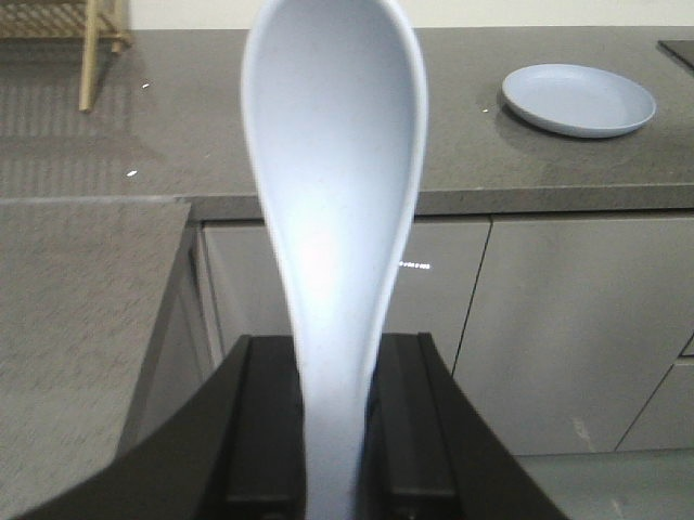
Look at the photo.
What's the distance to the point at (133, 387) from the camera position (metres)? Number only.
0.472

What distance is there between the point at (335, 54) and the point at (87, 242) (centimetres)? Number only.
57.5

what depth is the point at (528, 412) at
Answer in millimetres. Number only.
1051

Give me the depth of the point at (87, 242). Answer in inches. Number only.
24.1

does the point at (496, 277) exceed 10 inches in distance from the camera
Yes

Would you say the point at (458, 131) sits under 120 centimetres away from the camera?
Yes

